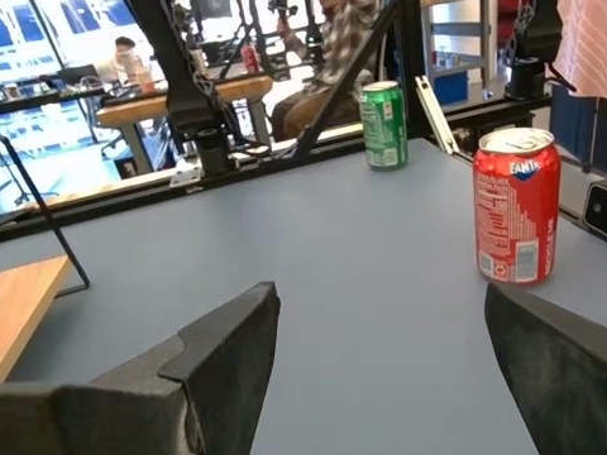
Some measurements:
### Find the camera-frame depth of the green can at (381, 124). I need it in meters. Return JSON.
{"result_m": 0.591}

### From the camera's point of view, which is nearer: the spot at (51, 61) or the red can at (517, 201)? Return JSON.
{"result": "red can at (517, 201)"}

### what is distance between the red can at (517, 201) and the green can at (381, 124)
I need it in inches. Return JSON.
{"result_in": 12.7}

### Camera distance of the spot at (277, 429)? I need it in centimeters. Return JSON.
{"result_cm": 27.1}

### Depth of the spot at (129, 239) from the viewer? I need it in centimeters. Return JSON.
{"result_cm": 59.7}

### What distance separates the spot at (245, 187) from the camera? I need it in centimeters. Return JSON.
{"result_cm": 70.0}

